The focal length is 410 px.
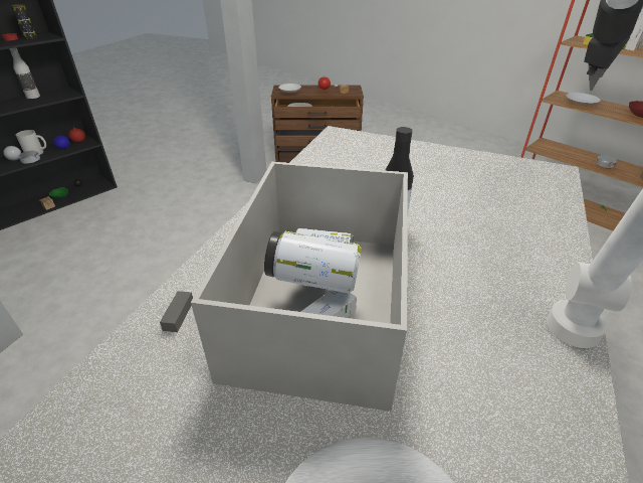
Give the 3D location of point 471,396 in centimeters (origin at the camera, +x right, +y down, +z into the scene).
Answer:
(21.5, 22.2, 58.8)

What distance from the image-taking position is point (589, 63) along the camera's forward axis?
2.616 ft

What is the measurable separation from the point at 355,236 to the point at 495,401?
408 millimetres

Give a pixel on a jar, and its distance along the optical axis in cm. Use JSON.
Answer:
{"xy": [312, 261], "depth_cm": 62.5}

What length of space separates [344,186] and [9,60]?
2043 millimetres

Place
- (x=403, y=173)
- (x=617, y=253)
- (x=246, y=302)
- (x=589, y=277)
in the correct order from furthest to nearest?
(x=403, y=173) > (x=246, y=302) > (x=589, y=277) > (x=617, y=253)

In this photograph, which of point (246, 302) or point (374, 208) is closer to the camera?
point (246, 302)

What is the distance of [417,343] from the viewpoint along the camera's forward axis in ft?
2.175

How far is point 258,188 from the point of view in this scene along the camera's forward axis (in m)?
0.716

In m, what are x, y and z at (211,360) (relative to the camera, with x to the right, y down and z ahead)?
(-0.152, 0.165, 0.569)

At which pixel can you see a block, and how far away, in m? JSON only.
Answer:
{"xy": [176, 312], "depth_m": 0.685}

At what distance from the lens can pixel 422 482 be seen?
488 mm

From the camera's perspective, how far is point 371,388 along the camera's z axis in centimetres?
54.6

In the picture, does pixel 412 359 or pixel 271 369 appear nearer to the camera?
pixel 271 369

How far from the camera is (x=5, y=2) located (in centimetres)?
184.5

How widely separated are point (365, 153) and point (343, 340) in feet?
2.677

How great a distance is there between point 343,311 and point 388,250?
22.0 cm

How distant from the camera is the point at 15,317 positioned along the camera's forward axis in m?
1.595

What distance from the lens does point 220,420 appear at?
1.838 feet
